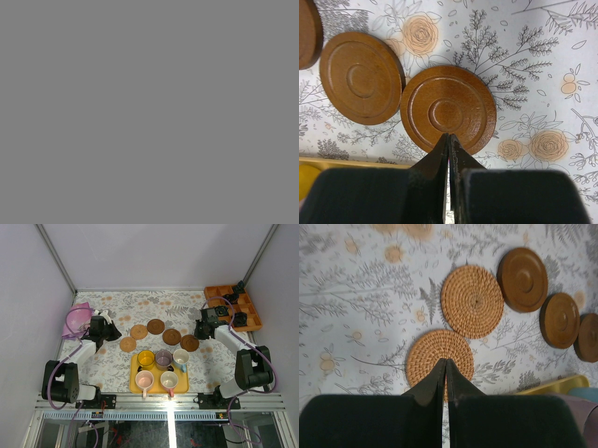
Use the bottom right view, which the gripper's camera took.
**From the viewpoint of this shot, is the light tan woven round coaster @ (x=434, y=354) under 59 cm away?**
Yep.

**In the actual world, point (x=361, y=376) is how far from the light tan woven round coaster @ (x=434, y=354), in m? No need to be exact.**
0.09 m.

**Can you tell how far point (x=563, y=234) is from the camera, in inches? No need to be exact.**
14 in.

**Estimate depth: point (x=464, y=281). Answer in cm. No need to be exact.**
26 cm.

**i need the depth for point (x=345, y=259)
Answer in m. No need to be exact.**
0.20 m.

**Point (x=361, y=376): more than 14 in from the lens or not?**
Nope.

